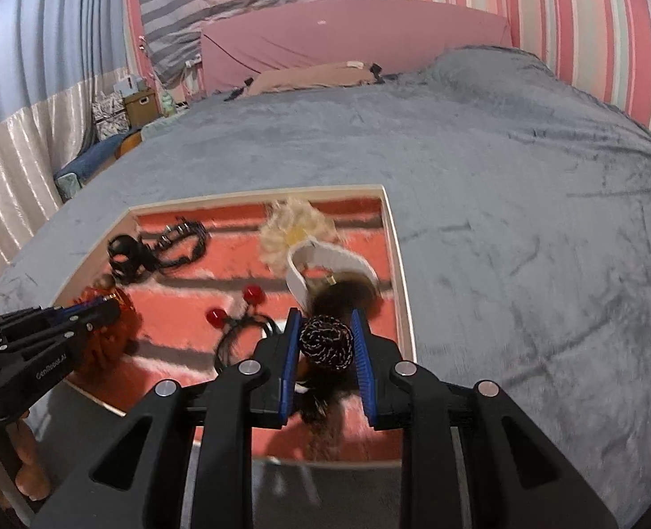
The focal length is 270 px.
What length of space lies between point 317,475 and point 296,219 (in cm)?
19.6

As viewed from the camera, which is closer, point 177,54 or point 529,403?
point 529,403

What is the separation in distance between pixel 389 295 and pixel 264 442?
13.5cm

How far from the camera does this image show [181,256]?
9.93 inches

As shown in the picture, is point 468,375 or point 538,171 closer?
point 468,375

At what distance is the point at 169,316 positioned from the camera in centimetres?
20.6

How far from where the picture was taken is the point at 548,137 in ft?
1.294

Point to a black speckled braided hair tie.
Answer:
(325, 342)

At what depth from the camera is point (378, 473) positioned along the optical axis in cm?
11.4

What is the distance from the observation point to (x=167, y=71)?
1.330 m

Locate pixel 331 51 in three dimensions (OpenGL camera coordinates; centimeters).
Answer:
(3.6, 121.5, -122.9)

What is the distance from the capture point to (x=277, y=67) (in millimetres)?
1309

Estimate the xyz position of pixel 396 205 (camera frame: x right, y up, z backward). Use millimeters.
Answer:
(80, 66, -296)

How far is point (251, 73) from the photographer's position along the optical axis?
1334 mm

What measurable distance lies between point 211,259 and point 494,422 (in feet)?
0.857

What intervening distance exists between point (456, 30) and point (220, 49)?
1.460 m

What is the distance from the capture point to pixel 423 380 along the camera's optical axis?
7.1cm
